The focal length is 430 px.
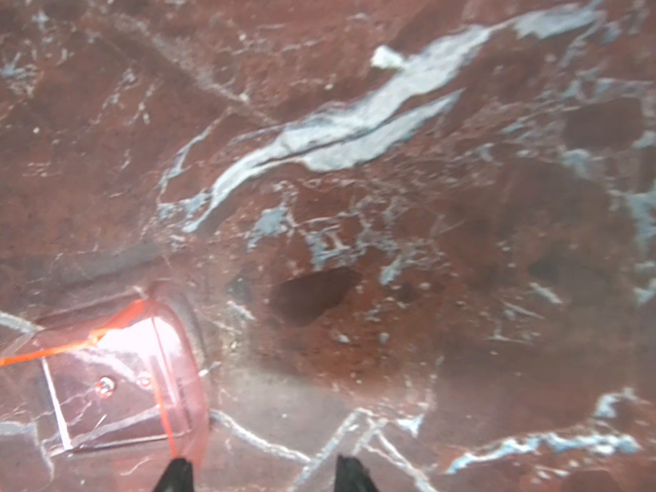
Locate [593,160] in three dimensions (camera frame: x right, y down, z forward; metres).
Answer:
(0.074, -0.023, 0.137)

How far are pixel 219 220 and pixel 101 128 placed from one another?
4.6 centimetres

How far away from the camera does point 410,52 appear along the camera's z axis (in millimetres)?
129

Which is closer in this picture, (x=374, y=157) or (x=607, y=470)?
(x=374, y=157)

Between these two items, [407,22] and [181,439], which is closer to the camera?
[407,22]

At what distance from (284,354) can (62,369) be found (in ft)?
0.259

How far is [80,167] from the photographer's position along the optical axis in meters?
0.130

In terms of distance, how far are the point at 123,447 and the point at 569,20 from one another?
7.39 inches

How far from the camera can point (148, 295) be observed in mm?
139

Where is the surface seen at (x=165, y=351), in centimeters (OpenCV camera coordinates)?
(-5.6, 3.4, 14.3)

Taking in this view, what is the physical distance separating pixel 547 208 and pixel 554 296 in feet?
0.083

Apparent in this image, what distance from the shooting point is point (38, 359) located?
0.142 m

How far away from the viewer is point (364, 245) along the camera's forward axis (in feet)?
0.455

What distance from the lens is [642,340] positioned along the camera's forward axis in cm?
14.7

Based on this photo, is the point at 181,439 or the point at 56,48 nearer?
the point at 56,48

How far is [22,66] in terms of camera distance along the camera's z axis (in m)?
0.123

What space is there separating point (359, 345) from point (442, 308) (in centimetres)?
2.8

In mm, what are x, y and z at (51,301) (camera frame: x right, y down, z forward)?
(-96, 18, 138)

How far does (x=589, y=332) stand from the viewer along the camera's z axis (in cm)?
14.6

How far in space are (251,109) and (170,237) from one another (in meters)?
0.046

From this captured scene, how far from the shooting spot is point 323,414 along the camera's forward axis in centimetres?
14.9
